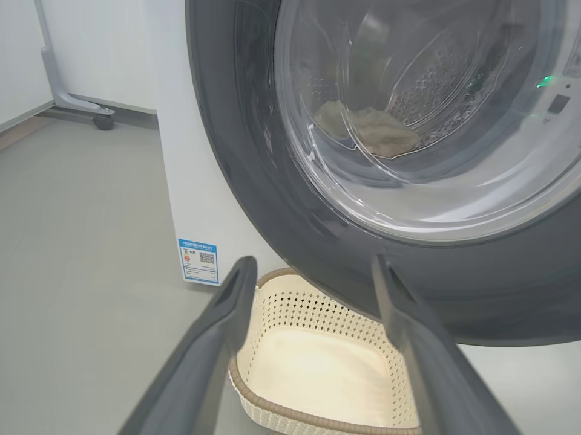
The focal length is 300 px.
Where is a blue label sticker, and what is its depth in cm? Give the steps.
Position in the image: (197, 252)
Endpoints: (181, 263), (216, 260)
Apparent size = sqrt((216 - 181)^2 + (263 - 260)^2) = 35 px
Actual size ≈ 5.5 cm
Distance = focal length * actual size / apparent size = 300 * 5.5 / 35 = 47.1 cm
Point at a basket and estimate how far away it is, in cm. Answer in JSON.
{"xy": [318, 367], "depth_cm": 46.4}
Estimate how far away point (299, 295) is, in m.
0.476
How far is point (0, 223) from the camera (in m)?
0.543
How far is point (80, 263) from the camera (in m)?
0.523
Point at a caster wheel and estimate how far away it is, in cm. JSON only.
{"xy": [103, 119], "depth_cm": 80.1}
